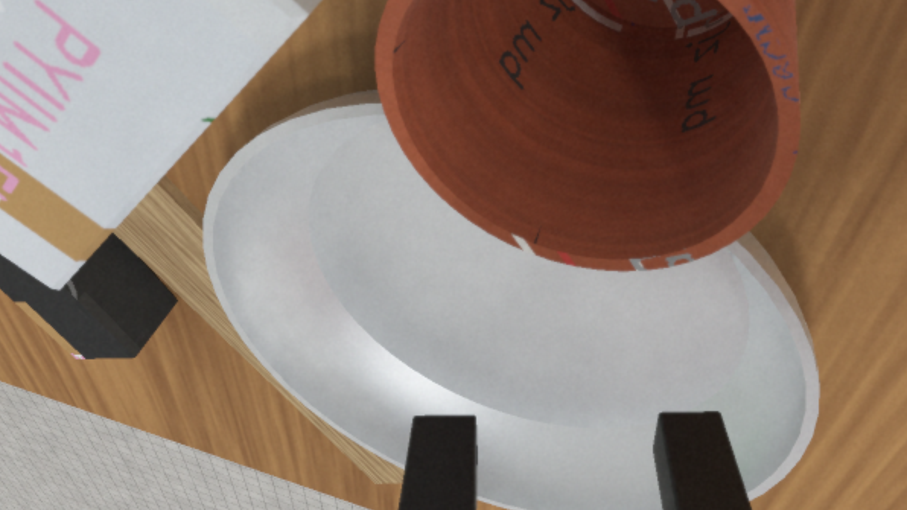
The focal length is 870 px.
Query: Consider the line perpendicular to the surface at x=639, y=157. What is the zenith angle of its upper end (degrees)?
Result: 84°
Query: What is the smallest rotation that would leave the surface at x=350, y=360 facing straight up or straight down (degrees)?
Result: 47°
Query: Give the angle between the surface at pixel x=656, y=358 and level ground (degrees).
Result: 0°
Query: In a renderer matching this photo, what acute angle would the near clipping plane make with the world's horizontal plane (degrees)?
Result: 52°
